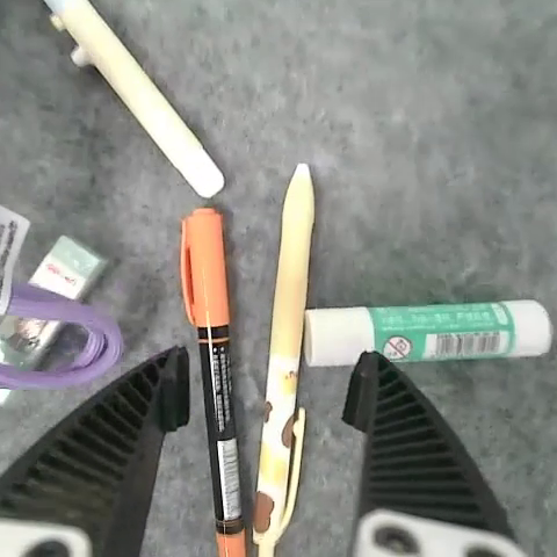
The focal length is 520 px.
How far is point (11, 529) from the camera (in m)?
0.073
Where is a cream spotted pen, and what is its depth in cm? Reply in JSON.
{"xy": [287, 302], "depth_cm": 18.5}
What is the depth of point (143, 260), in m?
0.193
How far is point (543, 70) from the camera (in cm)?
19.5
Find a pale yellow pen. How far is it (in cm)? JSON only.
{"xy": [140, 99], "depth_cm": 18.5}
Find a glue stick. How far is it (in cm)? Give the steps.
Location: (426, 331)
Endpoints: (304, 338), (551, 328)
Size in the image = sqrt((551 - 304)^2 + (338 - 328)^2) = 247 px
True size: about 8.4 cm
Depth = focal length * true size / size in the image = 520 * 8.4 / 247 = 17.7 cm
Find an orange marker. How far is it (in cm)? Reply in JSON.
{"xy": [211, 348], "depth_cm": 18.4}
